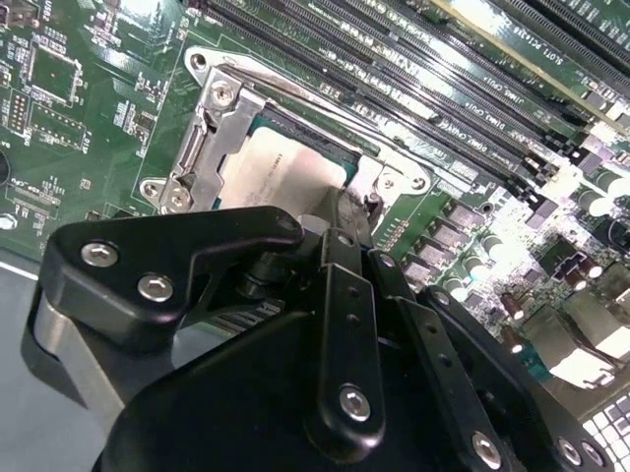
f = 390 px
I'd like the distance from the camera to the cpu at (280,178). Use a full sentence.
The cpu at (280,178) sits 15.2 cm from the camera.
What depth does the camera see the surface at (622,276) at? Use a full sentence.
The camera depth at the surface at (622,276) is 16.9 cm.
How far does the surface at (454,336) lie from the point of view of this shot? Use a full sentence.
Looking through the camera, the surface at (454,336) is about 11.2 cm away.
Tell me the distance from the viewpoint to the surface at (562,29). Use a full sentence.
The photo places the surface at (562,29) at a depth of 12.7 cm.
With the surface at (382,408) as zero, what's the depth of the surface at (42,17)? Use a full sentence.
The additional distance from the camera to the surface at (42,17), beyond the surface at (382,408), is 6.6 cm.
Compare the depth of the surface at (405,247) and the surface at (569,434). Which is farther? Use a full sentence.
Comparing how far the surface at (405,247) and the surface at (569,434) are from the camera, the farther is the surface at (405,247).
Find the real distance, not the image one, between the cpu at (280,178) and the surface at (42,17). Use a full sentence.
Going straight from the cpu at (280,178) to the surface at (42,17) covers 9.8 cm.
